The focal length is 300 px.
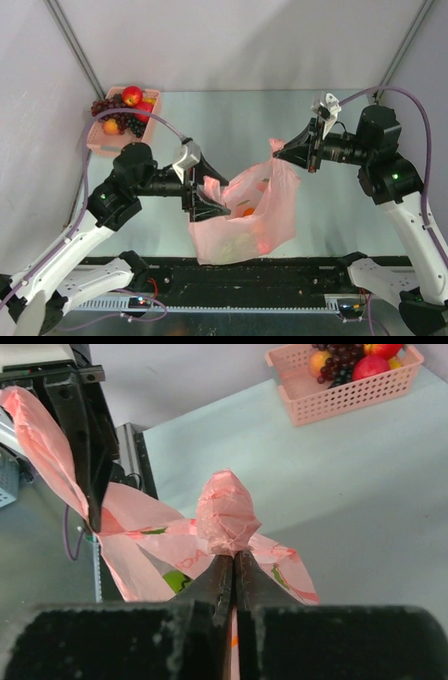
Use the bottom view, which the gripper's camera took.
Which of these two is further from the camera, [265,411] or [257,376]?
[257,376]

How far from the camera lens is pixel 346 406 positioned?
66.4 cm

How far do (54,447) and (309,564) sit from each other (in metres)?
0.425

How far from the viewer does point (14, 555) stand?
69.9 centimetres

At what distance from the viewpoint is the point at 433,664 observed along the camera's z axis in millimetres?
30

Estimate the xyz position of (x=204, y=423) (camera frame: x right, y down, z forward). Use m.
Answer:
(-0.049, -0.229, 0.781)

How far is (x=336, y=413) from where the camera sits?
67.8 cm

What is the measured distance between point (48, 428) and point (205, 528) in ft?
0.559

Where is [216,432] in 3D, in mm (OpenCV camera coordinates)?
(-20, -197, 751)

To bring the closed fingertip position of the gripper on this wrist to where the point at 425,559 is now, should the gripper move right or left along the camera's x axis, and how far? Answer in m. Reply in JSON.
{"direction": "right", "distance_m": 0.322}

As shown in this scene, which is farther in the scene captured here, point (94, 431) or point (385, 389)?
point (385, 389)

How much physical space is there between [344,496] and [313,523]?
0.273 feet

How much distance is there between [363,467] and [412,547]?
7.28 inches

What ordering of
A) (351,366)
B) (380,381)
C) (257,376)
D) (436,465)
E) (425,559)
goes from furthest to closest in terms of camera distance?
(257,376) → (351,366) → (380,381) → (436,465) → (425,559)

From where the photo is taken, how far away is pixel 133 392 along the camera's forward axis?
0.792 metres

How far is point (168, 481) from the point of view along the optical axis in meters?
0.703

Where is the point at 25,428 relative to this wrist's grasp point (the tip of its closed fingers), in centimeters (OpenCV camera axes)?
(-13.9, -7.4, 5.7)

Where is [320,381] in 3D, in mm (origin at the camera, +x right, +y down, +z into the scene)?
(240, -324, 735)

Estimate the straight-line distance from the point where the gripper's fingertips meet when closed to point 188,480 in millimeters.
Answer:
556

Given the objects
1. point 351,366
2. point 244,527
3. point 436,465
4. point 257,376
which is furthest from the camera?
point 257,376

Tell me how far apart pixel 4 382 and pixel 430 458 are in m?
0.656

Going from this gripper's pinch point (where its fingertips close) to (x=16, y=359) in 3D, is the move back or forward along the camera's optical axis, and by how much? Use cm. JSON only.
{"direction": "forward", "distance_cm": 7.1}

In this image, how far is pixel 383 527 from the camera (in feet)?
1.696

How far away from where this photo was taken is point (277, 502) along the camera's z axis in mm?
599

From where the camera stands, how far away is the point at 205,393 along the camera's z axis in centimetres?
85.2

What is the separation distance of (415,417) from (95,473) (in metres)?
0.659

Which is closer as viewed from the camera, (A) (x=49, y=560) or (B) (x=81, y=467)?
(B) (x=81, y=467)
